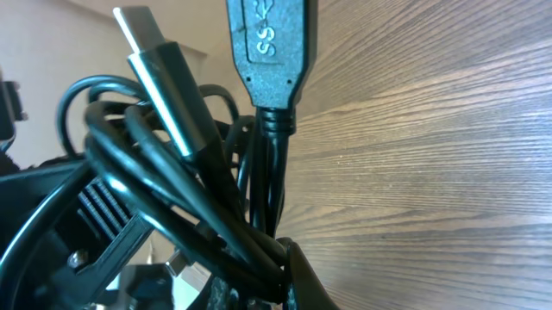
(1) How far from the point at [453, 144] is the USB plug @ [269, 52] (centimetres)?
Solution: 31.0
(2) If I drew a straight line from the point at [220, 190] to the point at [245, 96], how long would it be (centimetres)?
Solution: 69.3
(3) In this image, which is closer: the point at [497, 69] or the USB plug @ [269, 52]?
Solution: USB plug @ [269, 52]
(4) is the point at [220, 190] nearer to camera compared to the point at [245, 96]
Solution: yes
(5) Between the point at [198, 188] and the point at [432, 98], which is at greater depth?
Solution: point at [432, 98]
